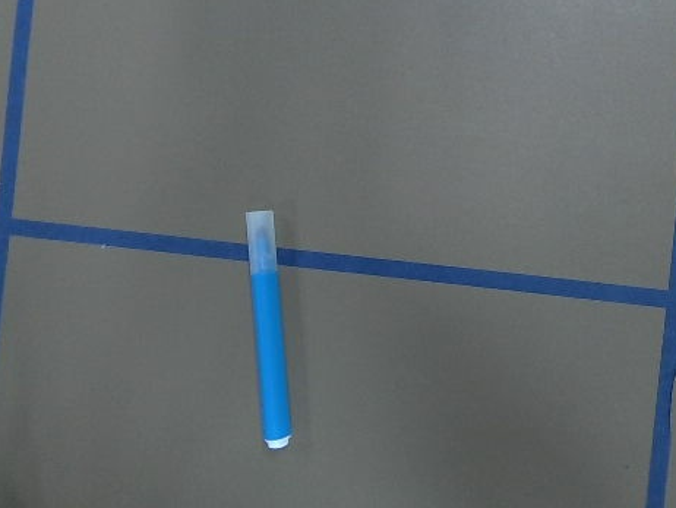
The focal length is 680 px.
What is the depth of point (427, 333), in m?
0.386
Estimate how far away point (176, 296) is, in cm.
39.3
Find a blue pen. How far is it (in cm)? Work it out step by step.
Position in the image: (261, 232)
Edges: (258, 211), (279, 448)
Size in pixels = sqrt((279 - 258)^2 + (448 - 211)^2) = 238 px
True size: about 13.3 cm
Distance from the camera = focal length * true size / size in pixels = 680 * 13.3 / 238 = 38.0 cm
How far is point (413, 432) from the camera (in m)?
0.385
